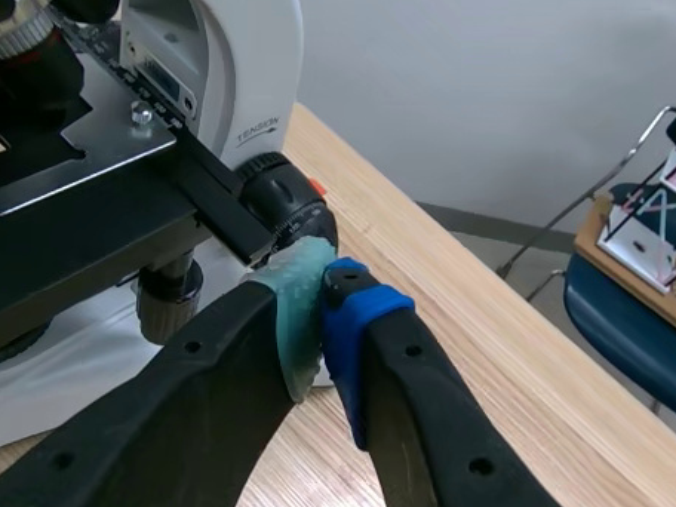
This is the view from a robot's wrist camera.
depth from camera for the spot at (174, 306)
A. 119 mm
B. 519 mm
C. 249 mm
C
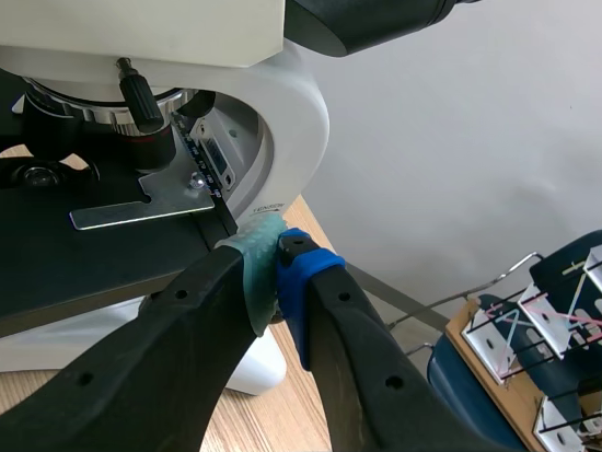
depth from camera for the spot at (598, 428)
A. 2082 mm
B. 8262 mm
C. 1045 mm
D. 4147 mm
C
